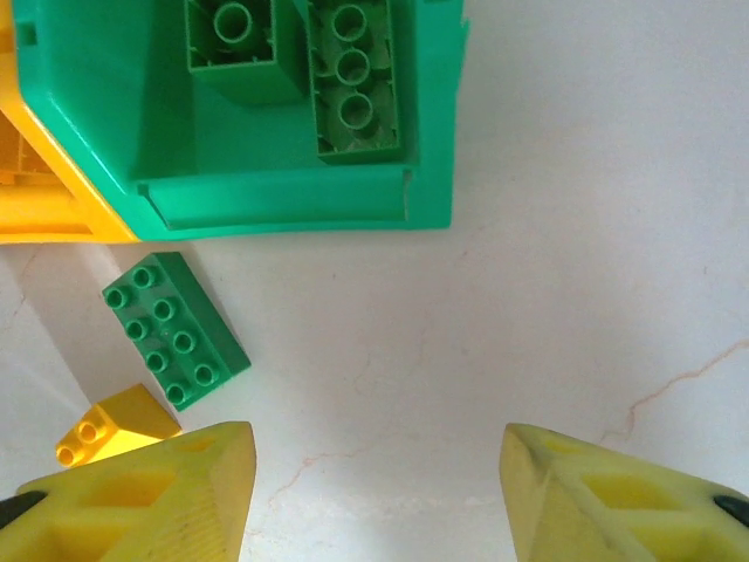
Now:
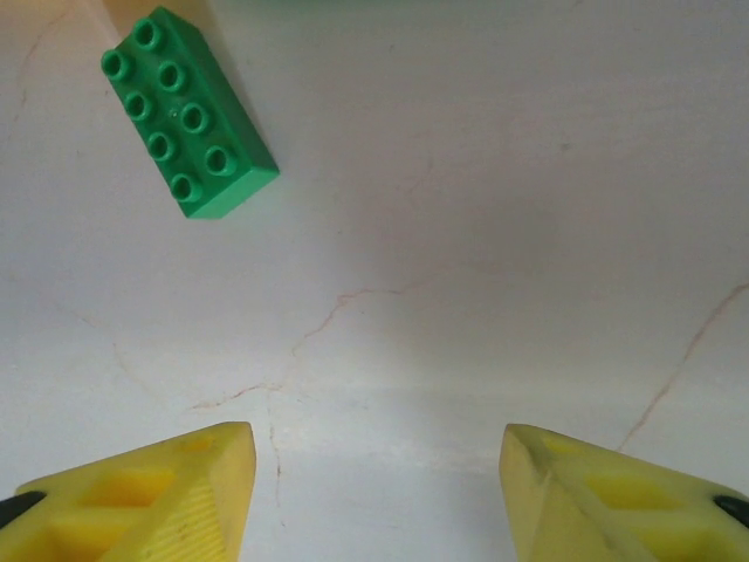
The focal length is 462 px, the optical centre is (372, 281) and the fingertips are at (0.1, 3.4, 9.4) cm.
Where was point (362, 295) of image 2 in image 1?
[322, 458]
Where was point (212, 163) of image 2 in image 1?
[200, 375]
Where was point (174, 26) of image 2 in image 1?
[165, 270]
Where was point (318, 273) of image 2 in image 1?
[286, 441]
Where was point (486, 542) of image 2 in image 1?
out of view
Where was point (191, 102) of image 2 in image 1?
[180, 330]
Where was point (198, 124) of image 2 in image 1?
[187, 347]
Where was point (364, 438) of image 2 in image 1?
out of view
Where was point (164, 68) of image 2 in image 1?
[158, 304]
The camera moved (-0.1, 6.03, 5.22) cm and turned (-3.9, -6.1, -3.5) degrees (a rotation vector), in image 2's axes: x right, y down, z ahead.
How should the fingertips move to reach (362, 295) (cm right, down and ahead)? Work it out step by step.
In image 1: (322, 458)
Lens distortion: small
Corrected for the turn = (322, 458) rotated by (3.9, 6.1, 3.5) degrees = (363, 420)
Shift in y = 420 - 295 = 125 px
Pixels from centre = 420 - 281 = 139 px
Depth = (focal length * move down - pixels from centre * move ahead) / shift = (462 * 6.03 - 139 * 5.22) / 125 = (2785.86 - 725.58) / 125 = 2060.28 / 125 = 16.5 cm
Right of the camera = (x - centre x) * depth / focal length = (362 - 372) * 16.5 / 462 = -0.4 cm
Down from the camera = (y - centre y) * depth / focal length = (295 - 281) * 16.5 / 462 = 0.5 cm
From the fingertips = (right, down, depth) - fingertips = (-0.4, 0.5, 16.5) - (0.1, 3.4, 9.4) = (-0.5, -2.9, 7.1) cm
Between the fingers? no
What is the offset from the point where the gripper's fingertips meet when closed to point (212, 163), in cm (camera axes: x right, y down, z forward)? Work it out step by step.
In image 1: (200, 375)
Lens distortion: small
Corrected for the turn = (200, 375) rotated by (3.9, 6.1, 3.5) degrees = (251, 331)
Shift in y = 331 - 163 = 168 px
Pixels from centre = 331 - 281 = 50 px
Depth = (focal length * move down - pixels from centre * move ahead) / shift = (462 * 6.03 - 50 * 5.22) / 168 = (2785.86 - 261) / 168 = 2524.86 / 168 = 15.0 cm
Right of the camera = (x - centre x) * depth / focal length = (212 - 372) * 15.0 / 462 = -5.2 cm
Down from the camera = (y - centre y) * depth / focal length = (163 - 281) * 15.0 / 462 = -3.8 cm
From the fingertips = (right, down, depth) - fingertips = (-5.2, -3.8, 15.0) - (0.1, 3.4, 9.4) = (-5.3, -7.2, 5.6) cm
Between the fingers? no
